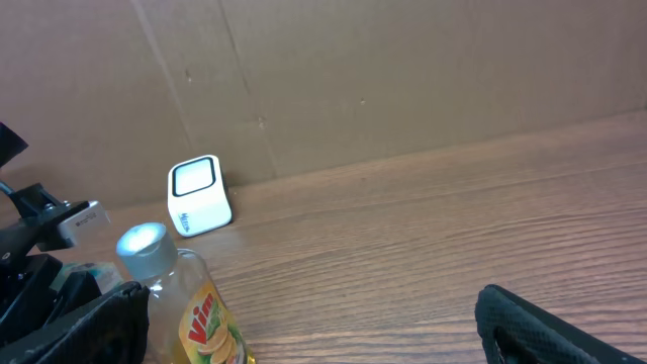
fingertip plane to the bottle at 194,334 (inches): 3
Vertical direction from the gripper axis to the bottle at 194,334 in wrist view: down
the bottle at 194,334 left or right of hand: left
